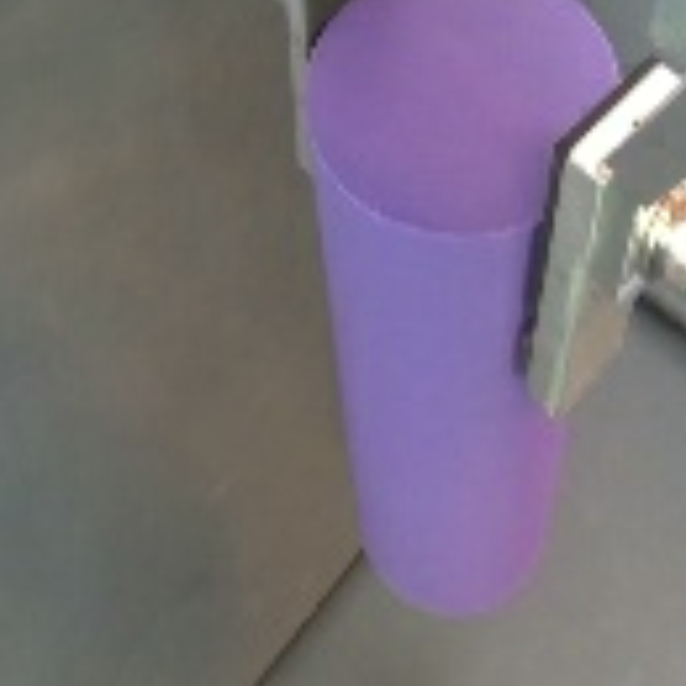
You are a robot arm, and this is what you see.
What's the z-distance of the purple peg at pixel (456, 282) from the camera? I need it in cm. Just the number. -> 12.9
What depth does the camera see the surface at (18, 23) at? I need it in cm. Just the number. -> 25.4
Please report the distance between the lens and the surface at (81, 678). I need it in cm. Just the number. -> 25.3
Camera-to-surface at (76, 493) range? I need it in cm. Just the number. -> 25.6
